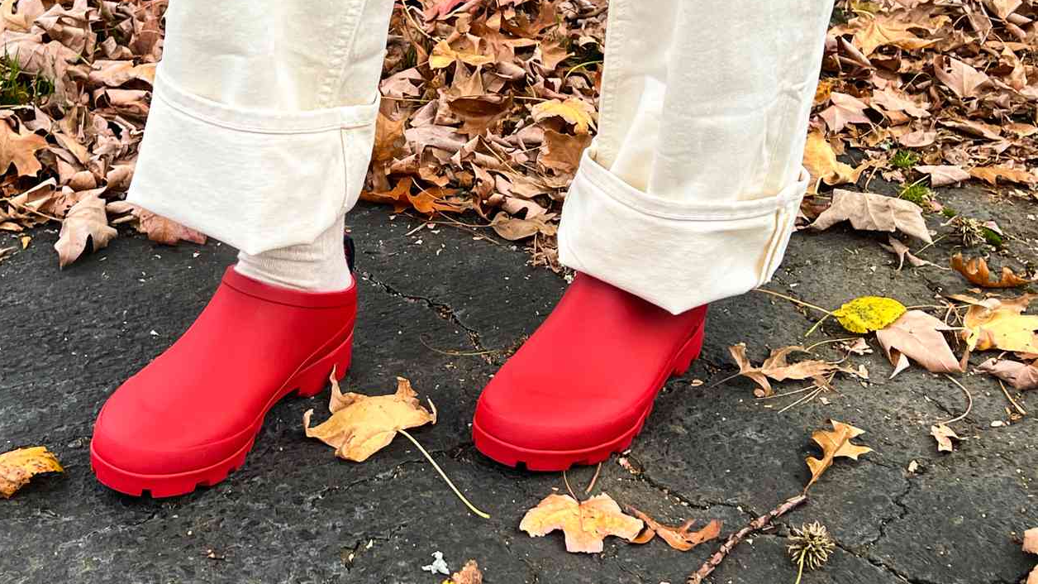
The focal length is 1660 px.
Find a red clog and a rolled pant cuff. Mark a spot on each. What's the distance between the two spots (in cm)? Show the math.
Red clog: pixel (220, 386), depth: about 133.7 cm
Rolled pant cuff: pixel (249, 167), depth: about 121.6 cm
Difference across the image: about 17.8 cm
Depth difference = 133.7 - 121.6 = 12.1 cm
Total distance = sqrt(difference across the image^2 + depth difference^2) = sqrt(17.8^2 + 12.1^2) = 21.5 cm
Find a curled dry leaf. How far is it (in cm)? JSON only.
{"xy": [368, 420], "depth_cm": 139.9}
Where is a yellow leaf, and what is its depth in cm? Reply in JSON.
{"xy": [2, 473], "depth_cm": 131.9}
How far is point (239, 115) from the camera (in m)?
1.209
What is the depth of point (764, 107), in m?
1.232
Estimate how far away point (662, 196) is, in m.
1.271
